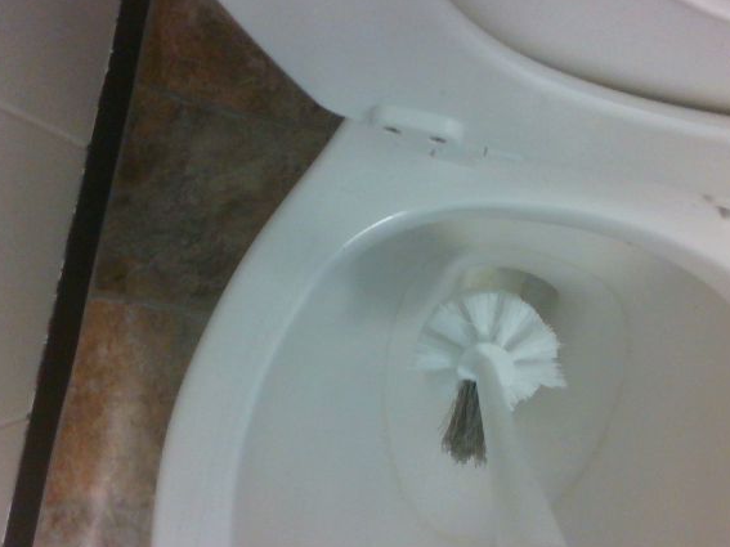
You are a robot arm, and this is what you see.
At what distance from the camera does point <129, 528> appear (centimetres)? Round it. Answer in a sentence.
The distance between the lens and point <129, 528> is 78 cm.

Are the camera and point <187, 308> separated by more than 190 cm?
nope

Which of the two, point <147, 398> or point <416, 433>, is further from the camera? Answer in a sentence.
Between point <147, 398> and point <416, 433>, the one lying at greater depth is point <147, 398>.

how far away is point <186, 308> from the camera in this shot
(Unit: centimetres) Round it. Answer in a sentence.
In camera coordinates, point <186, 308> has a depth of 76 cm.

What is the direct line distance between point <98, 400> and point <147, 398> (centimetres)? Round it. Tell me briefly.
Straight-line distance, point <98, 400> to point <147, 398>: 5 cm.

What depth does the camera see point <220, 251> at (centimetres)? Round it. Answer in a sentence.
In camera coordinates, point <220, 251> has a depth of 75 cm.

Looking at this photo, what's the depth of point <98, 400> (centimetres)? Round it. Answer in a sentence.
The camera's distance to point <98, 400> comes out to 77 cm.

